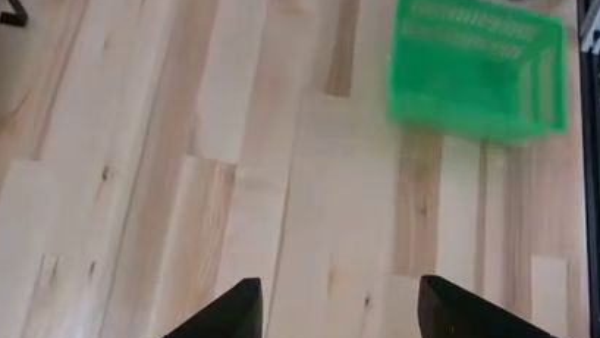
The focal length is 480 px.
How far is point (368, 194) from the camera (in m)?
0.416
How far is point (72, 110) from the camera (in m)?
0.399
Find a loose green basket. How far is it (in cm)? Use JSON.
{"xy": [477, 60], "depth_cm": 47.3}
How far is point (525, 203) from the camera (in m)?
0.435
